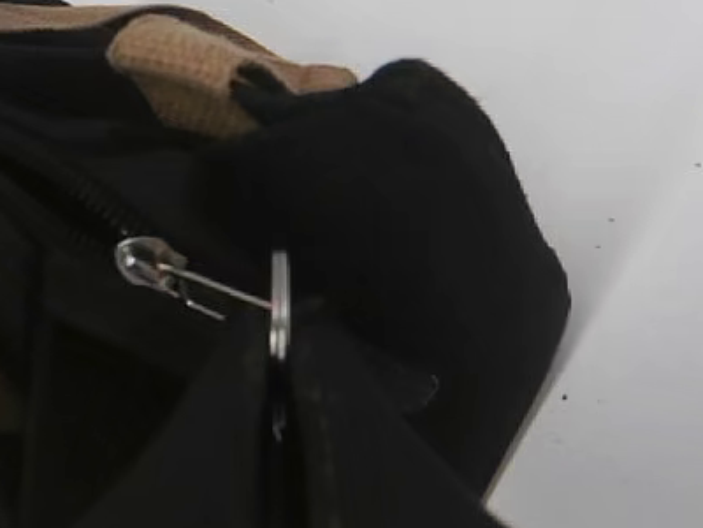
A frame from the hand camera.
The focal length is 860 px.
Q: For this image, is the camera closer to the spot at (651, 476) or not, when compared with the spot at (289, 25)? True or false?
A: True.
Q: For this image, is the camera closer to the spot at (433, 0) or not, when compared with the spot at (181, 426)? True or false?
A: False.
Q: Tell me the distance from the camera to the spot at (607, 243).
A: 30.2 cm.
Q: How far off is the spot at (568, 37) from whoever took this picture?
A: 32.7 cm.
Q: Find the real distance, not the image one, between the spot at (607, 243) and the spot at (181, 426).
A: 23.9 cm.
Q: What's the length of the vector from the spot at (289, 25) to the spot at (433, 0)?
A: 6.0 cm.
Q: Quick one: depth of the spot at (647, 99)?
A: 31.4 cm.
